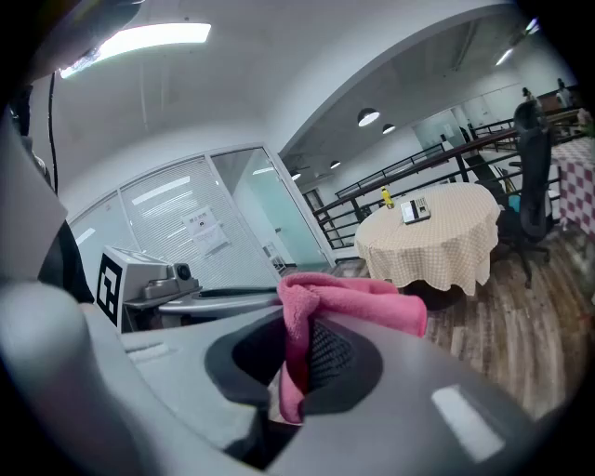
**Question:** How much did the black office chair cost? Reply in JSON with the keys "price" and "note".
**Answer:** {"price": null, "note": "The photo can't show what the chair cost."}

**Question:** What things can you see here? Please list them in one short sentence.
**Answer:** I can see a pink cloth, a round table with a checkered tablecloth, a yellow bottle-like item, a black office chair, glass partitions, railings and ceiling lights.

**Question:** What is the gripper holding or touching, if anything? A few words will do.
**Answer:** A pink cloth

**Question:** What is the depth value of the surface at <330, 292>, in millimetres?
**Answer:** 99

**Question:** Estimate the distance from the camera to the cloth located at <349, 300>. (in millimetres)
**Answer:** 96

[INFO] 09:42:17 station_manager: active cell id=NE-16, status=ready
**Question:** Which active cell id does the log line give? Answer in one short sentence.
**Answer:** The active cell id is NE-16.

